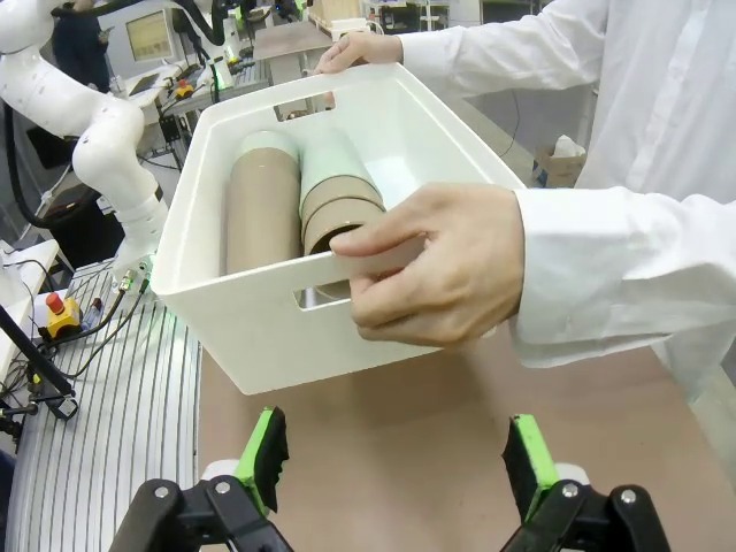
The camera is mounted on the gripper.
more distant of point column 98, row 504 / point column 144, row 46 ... point column 144, row 46
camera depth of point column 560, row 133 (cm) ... 279.1
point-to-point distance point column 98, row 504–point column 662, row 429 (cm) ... 82.8
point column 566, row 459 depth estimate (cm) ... 38.7
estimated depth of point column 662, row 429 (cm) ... 38.4
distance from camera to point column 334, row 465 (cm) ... 41.8
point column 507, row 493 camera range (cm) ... 37.2
